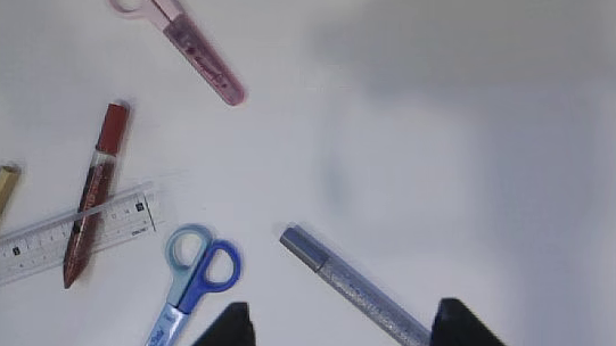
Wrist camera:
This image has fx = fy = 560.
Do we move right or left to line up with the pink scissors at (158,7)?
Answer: left
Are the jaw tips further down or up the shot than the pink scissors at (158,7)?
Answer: down
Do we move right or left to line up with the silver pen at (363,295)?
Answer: right
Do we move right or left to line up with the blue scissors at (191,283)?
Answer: left
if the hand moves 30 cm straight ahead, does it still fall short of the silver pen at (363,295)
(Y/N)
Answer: N
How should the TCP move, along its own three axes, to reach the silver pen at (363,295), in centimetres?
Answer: right 1.9, down 12.5 and forward 19.3
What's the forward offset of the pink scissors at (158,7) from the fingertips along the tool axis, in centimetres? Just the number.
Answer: 29.7
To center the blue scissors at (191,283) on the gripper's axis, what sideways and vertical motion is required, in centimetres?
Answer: left 9.5 and down 13.4
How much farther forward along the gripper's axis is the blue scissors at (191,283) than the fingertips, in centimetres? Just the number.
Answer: 22.2
